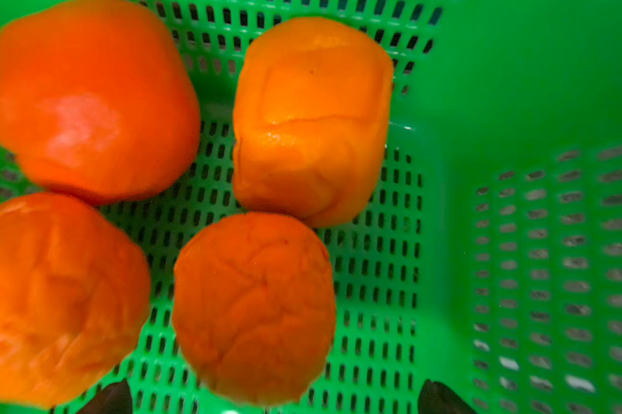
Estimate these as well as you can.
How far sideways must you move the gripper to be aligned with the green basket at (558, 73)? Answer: Best guess: 9.7 cm right.
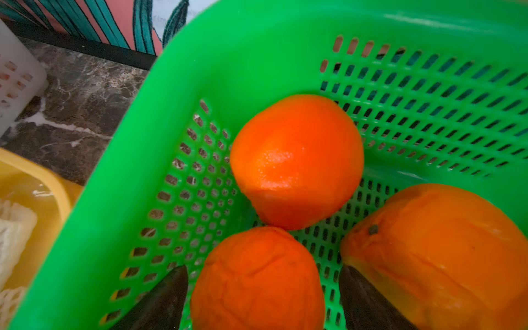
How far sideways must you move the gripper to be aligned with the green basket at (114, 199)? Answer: Best guess: 5.3 cm left.
